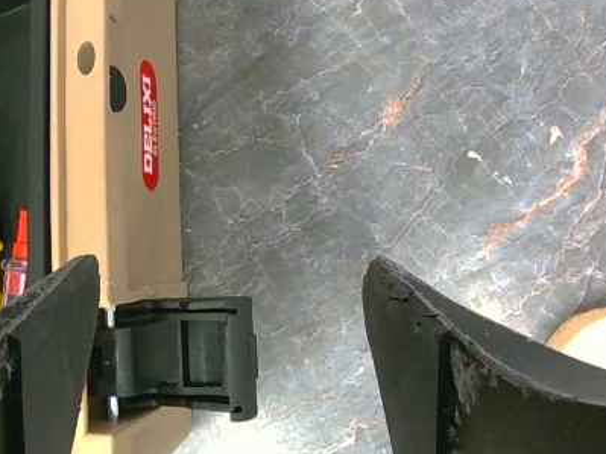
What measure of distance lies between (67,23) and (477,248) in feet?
0.87

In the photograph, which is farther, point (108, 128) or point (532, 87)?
point (532, 87)

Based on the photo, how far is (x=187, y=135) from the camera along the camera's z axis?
414 millimetres

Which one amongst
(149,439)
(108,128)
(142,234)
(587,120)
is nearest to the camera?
(108,128)

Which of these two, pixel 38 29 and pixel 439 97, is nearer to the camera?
pixel 38 29

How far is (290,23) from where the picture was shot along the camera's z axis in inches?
15.93

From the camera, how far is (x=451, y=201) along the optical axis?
381 mm

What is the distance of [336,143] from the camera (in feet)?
1.30

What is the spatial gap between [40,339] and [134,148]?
23.4cm

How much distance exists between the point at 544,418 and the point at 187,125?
37.5cm

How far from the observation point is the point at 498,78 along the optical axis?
379mm

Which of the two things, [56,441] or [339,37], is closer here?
[56,441]

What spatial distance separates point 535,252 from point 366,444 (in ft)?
0.51

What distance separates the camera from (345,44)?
0.40m

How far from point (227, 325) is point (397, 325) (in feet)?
0.45

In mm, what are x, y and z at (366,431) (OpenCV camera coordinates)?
(39, 128, 383)

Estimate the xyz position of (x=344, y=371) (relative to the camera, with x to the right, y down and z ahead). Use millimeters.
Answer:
(25, 91, 387)

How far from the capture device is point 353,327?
0.39m

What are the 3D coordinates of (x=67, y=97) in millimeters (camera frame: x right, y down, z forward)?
(-100, -55, 241)

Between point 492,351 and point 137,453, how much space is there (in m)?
0.20

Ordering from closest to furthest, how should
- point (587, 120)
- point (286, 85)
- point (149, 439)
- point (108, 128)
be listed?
point (108, 128) → point (149, 439) → point (587, 120) → point (286, 85)

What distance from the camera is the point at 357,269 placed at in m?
0.39

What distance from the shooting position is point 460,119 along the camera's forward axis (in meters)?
0.38
